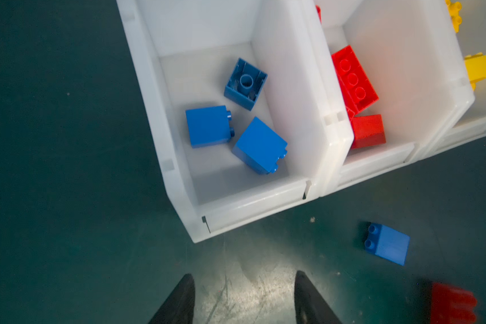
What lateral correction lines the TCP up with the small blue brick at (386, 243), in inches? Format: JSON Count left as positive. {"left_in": -6.2}
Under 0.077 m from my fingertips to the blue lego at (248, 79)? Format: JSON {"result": false}
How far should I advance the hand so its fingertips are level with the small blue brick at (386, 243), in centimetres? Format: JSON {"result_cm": 8.6}
